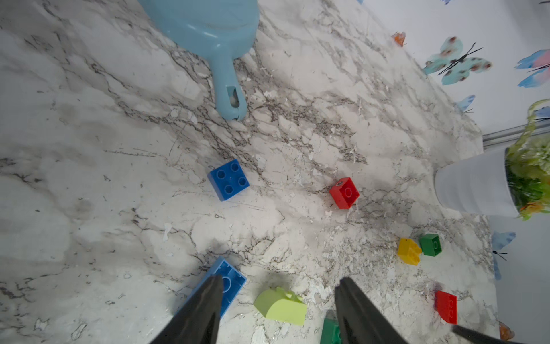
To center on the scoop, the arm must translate left.
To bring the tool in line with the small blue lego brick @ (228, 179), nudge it left.
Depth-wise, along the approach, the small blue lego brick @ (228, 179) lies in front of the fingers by 113 mm.
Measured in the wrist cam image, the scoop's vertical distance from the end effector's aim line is 127 mm up.
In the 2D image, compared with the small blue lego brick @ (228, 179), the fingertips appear lower.
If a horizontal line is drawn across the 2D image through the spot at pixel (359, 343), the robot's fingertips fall above it.
